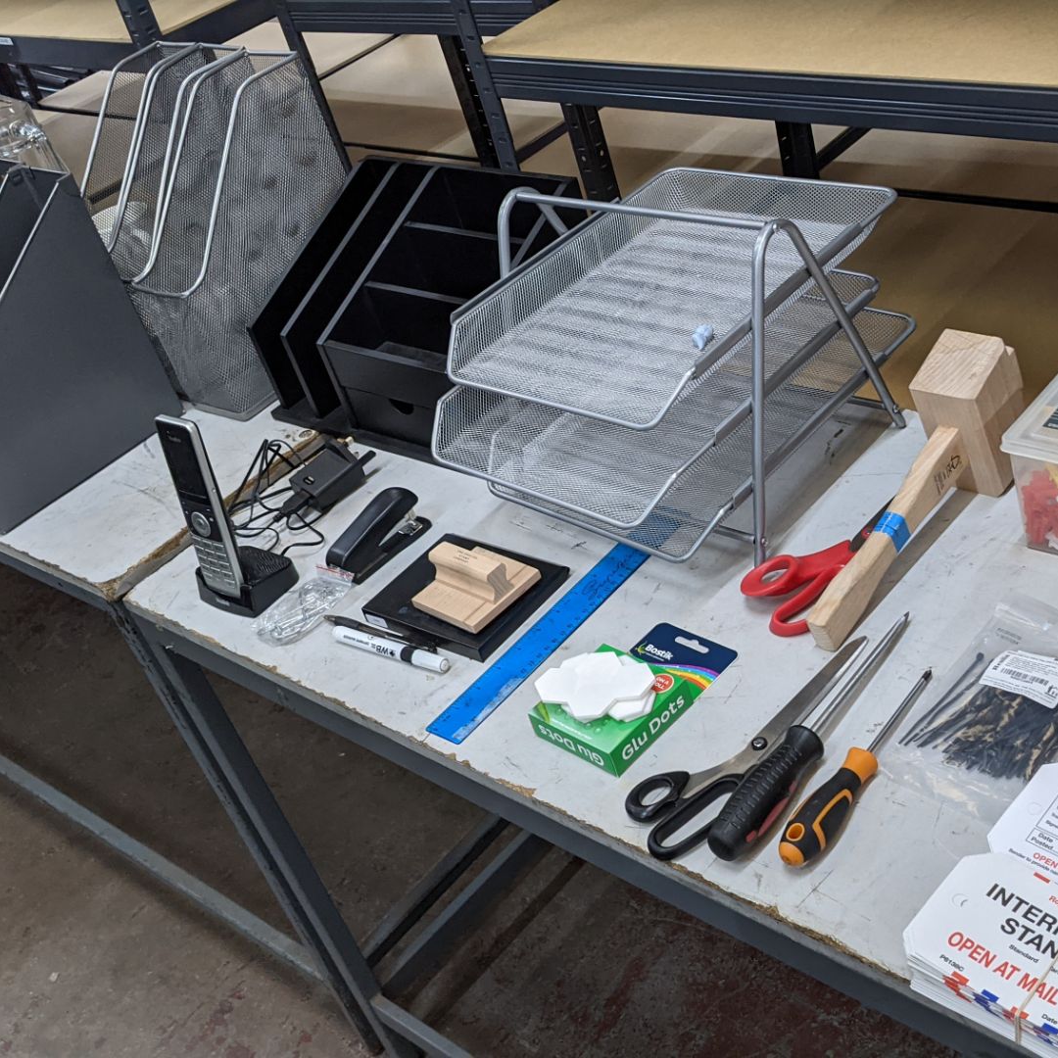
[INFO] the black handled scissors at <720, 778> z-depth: 3.9 feet
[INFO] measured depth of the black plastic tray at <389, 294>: 5.4 feet
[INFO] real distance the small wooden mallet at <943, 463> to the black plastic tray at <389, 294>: 1.8 feet
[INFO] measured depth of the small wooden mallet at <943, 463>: 4.5 feet
